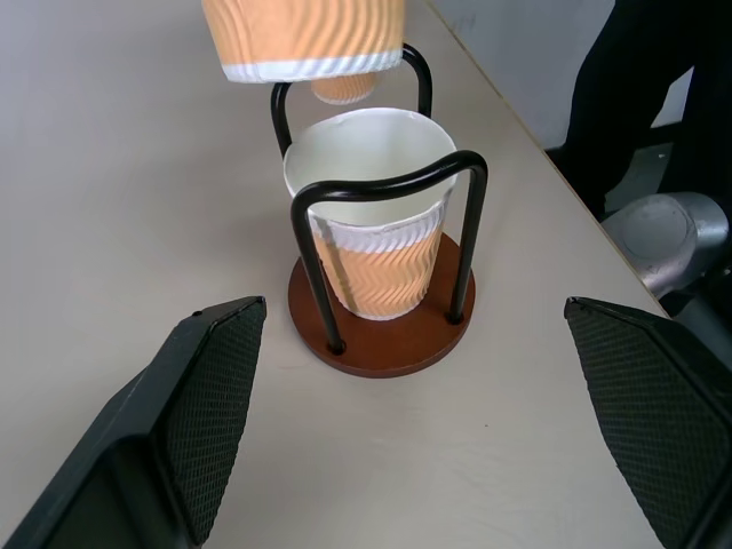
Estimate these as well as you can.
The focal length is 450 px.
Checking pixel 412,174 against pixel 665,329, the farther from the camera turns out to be pixel 412,174.
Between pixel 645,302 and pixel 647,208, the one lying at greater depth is pixel 647,208.
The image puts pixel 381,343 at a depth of 23.4 centimeters.
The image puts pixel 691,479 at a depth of 6.5 centimeters.
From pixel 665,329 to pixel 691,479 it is 2.4 centimeters.
